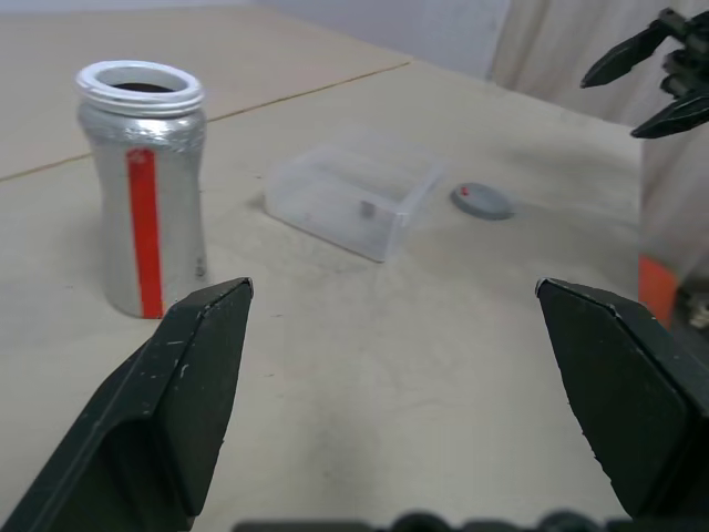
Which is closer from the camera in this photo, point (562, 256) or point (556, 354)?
point (556, 354)

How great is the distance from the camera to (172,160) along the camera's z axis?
171 millimetres

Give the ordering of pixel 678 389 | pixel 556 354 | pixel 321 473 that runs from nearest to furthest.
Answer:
pixel 678 389, pixel 556 354, pixel 321 473

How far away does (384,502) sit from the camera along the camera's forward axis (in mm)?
154

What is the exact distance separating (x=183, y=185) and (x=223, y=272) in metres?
0.067

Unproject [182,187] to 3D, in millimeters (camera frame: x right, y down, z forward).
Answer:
(-72, -33, 181)

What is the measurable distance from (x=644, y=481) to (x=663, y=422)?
0.012 metres

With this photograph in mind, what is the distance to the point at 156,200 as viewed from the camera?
17.6 cm

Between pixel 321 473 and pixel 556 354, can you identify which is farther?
pixel 321 473

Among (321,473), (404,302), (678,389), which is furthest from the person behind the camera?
(404,302)

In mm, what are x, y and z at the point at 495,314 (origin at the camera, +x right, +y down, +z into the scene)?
(80, 26, 247)

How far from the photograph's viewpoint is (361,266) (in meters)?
0.264

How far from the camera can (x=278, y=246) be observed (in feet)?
0.863

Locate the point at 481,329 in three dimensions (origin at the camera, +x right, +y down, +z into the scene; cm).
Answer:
(6.8, 3.3, 23.5)

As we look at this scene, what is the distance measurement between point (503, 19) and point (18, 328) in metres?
1.130

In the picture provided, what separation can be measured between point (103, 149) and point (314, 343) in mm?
120

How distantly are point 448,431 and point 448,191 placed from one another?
226 mm

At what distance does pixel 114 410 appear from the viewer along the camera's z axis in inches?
2.31

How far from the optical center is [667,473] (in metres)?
0.063

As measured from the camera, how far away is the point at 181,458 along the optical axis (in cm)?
6.3

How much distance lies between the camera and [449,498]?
0.159 m

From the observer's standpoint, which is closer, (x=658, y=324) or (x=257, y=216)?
(x=658, y=324)

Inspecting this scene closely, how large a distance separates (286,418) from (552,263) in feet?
0.703
